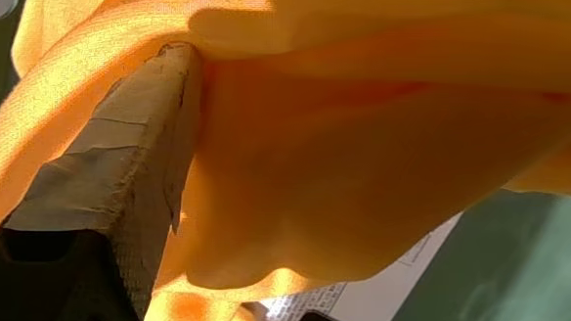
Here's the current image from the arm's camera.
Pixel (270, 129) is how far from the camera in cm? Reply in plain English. In this image, the depth of pixel (270, 129) is roughly 12.2 centimeters.
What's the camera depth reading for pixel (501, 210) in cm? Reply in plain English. In this image, the depth of pixel (501, 210) is roughly 22.0 centimeters.
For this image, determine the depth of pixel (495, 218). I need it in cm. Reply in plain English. From the viewpoint of this photo, pixel (495, 218) is 22.3 centimeters away.
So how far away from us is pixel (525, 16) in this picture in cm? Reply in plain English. The depth of pixel (525, 16) is 10.0 centimeters.
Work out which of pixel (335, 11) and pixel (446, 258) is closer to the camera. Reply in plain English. From the camera's viewpoint, the closer of pixel (335, 11) and pixel (446, 258) is pixel (335, 11).
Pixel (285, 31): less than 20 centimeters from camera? yes
